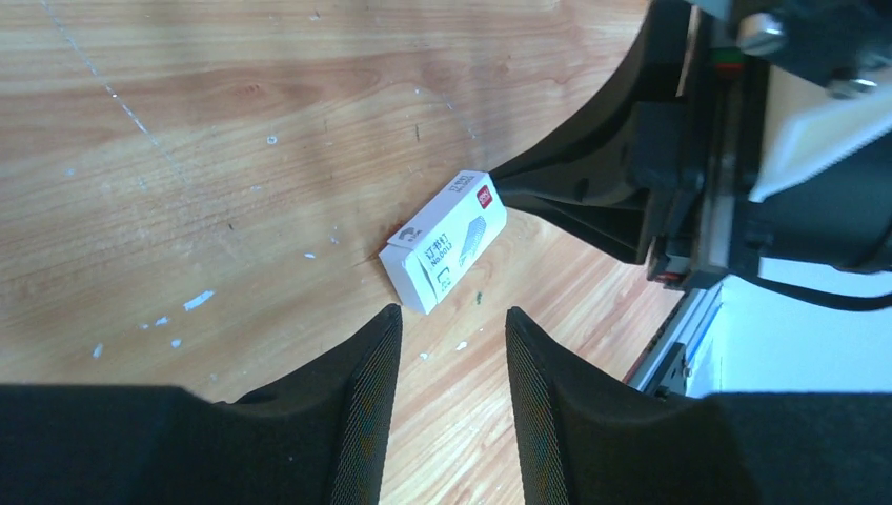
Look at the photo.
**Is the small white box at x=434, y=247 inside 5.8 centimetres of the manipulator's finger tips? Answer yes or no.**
Yes.

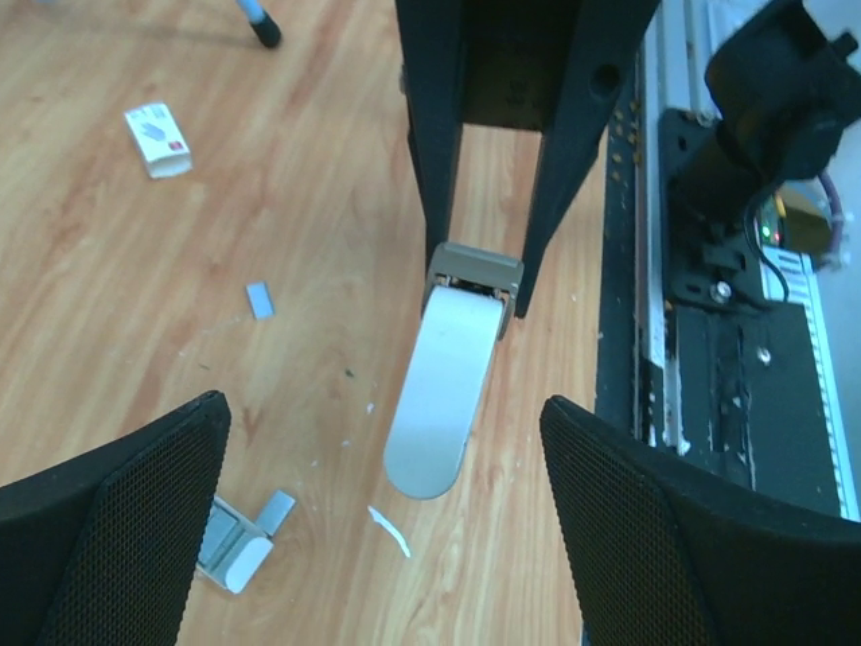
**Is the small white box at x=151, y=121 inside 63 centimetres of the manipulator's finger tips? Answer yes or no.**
Yes.

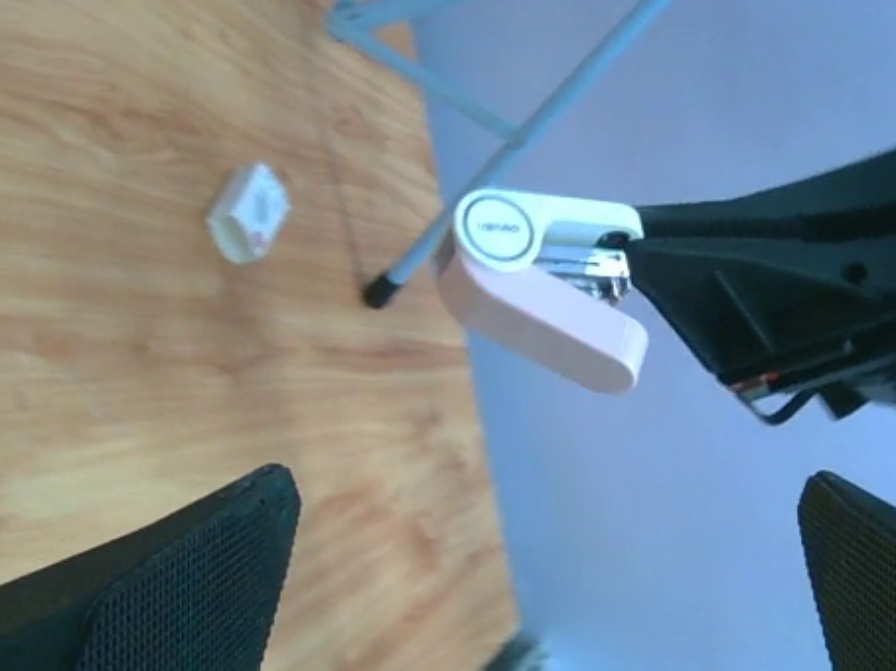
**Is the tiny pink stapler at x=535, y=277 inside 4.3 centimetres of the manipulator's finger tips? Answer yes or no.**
No.

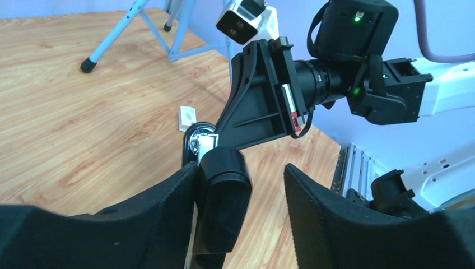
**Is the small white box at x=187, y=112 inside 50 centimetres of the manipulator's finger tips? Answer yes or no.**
Yes.

